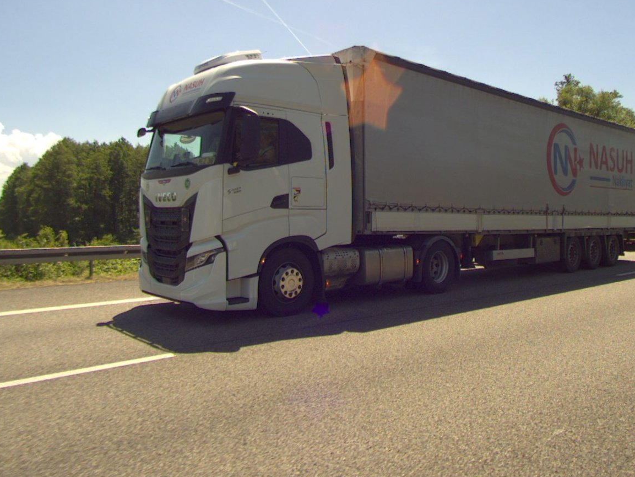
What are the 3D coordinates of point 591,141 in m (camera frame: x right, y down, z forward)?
(7.37, -2.51, 14.52)

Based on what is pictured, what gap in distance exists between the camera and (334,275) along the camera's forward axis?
28.6ft

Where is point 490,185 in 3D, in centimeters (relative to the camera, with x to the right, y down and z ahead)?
(365, -108, 1142)

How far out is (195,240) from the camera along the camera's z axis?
28.0ft

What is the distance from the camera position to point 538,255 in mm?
13183

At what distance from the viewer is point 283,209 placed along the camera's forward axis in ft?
26.1

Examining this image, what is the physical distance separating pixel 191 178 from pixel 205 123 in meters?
0.93

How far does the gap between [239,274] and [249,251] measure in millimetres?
340

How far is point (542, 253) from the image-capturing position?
1310 cm

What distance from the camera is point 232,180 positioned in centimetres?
768

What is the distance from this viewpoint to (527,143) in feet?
40.5

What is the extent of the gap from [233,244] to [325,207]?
1.62 m

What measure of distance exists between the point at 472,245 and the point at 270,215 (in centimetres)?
581

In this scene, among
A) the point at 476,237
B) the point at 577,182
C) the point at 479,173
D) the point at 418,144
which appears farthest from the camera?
the point at 577,182

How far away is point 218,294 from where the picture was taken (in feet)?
26.1

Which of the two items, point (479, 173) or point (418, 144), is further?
point (479, 173)

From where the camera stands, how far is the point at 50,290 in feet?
34.2

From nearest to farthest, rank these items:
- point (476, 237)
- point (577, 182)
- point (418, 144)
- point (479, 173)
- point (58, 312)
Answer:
point (58, 312), point (418, 144), point (479, 173), point (476, 237), point (577, 182)

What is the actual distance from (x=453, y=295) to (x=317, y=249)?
103 inches

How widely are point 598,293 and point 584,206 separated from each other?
4.88 meters

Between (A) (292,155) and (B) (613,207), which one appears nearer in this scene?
(A) (292,155)

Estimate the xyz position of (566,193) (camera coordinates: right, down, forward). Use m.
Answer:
(6.25, -1.10, 13.61)

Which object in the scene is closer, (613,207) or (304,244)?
(304,244)
